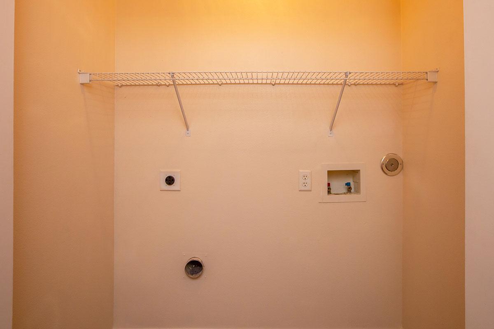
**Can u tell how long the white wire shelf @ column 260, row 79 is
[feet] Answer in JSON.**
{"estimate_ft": 6.0}

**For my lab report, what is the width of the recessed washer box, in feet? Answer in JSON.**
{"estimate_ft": 0.8}

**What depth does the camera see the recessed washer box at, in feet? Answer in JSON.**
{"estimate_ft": 5.0}

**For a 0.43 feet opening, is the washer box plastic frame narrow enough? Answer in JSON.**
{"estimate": false}

